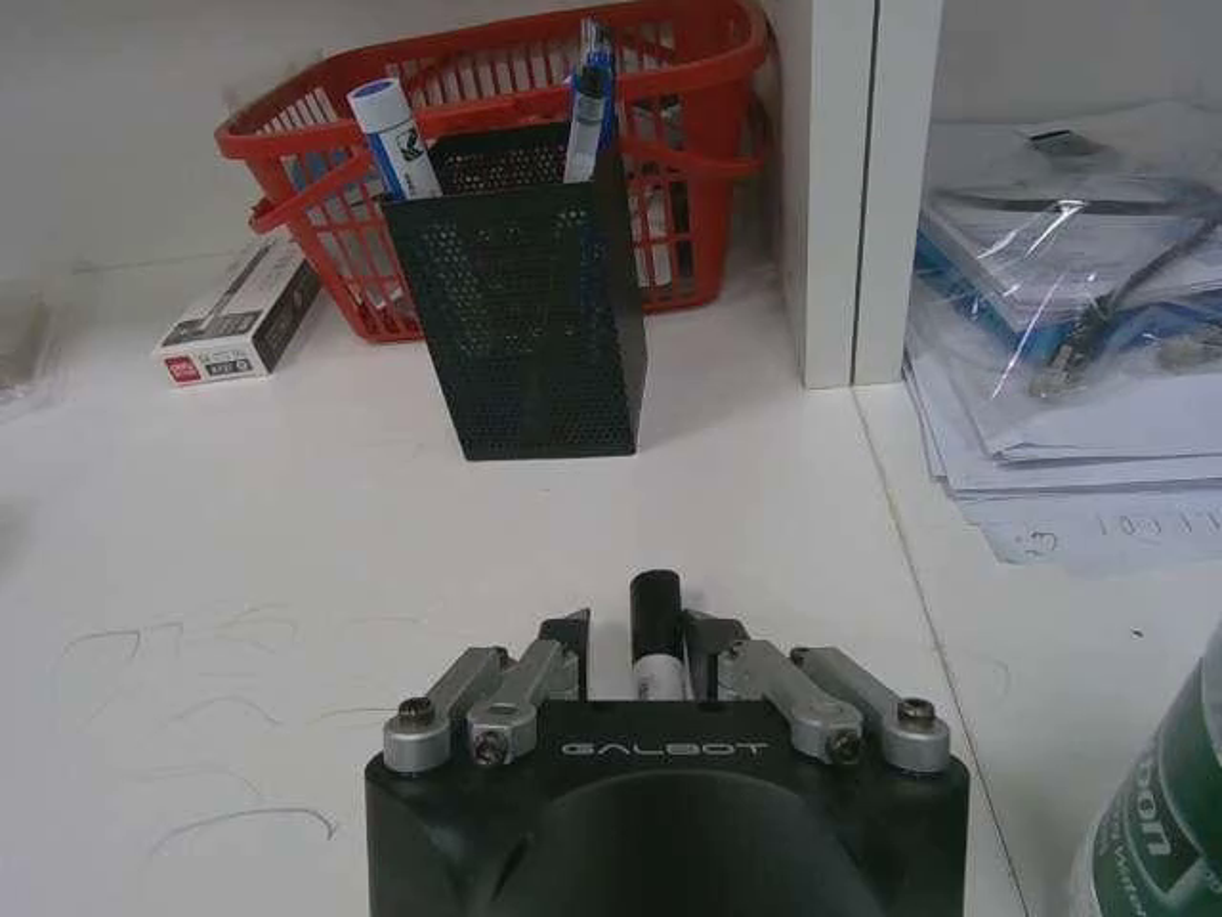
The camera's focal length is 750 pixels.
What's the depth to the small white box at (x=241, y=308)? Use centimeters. About 41.2 centimeters
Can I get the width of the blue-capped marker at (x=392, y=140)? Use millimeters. About 15 millimeters
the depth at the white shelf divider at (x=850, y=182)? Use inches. About 10.1 inches
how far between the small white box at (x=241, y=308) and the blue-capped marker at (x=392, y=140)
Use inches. About 8.9 inches
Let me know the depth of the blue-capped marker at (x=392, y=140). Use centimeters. About 23.2 centimeters
